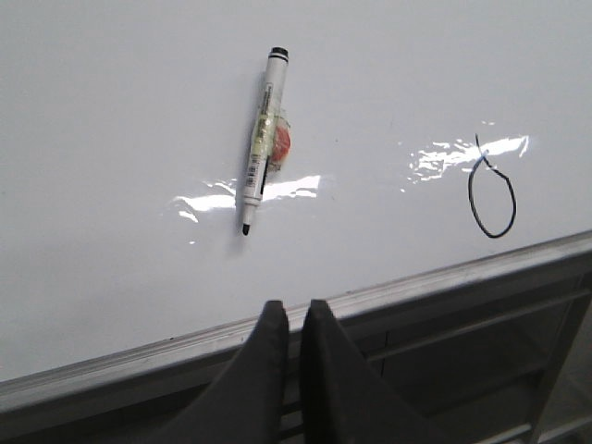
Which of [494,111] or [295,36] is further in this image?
[494,111]

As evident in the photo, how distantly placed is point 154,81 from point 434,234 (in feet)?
0.83

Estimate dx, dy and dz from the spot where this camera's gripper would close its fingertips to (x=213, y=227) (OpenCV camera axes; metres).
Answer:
(-0.061, -0.016, 0.218)

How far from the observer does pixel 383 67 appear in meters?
0.38

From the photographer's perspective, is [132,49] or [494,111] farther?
[494,111]

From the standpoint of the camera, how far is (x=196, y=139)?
33.5cm

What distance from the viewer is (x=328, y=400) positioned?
72mm

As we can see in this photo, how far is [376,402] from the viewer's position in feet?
0.24

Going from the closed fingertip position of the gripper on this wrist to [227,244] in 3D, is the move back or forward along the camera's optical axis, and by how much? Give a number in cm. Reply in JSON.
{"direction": "forward", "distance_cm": 22.0}

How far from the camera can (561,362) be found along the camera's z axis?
605mm

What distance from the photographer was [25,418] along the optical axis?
30.1 cm

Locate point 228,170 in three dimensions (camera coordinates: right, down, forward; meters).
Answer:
(-0.050, -0.025, 0.340)

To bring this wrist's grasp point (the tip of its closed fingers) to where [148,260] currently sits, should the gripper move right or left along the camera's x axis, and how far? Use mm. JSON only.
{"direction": "left", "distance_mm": 103}

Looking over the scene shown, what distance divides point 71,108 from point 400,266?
27.3 centimetres

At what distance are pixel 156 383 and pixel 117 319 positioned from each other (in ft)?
0.18

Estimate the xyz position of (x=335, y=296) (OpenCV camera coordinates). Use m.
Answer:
(0.031, 0.073, 0.359)

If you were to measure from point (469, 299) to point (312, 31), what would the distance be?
0.28m

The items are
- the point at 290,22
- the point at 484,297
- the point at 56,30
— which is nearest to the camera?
the point at 56,30

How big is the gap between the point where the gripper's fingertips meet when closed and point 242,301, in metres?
0.23

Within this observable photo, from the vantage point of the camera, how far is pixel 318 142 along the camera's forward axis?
1.188 feet

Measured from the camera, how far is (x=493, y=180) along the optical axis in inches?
15.96

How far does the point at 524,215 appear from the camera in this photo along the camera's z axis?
0.41 m

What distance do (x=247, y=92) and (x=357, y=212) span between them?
12.8cm

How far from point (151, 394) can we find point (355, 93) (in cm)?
27.7

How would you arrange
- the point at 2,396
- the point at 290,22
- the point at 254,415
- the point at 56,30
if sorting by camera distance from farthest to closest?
the point at 290,22 → the point at 56,30 → the point at 2,396 → the point at 254,415

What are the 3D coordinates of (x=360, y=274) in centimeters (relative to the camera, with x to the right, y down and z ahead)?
(5.1, 5.7, 36.6)

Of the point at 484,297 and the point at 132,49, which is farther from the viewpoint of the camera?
the point at 484,297
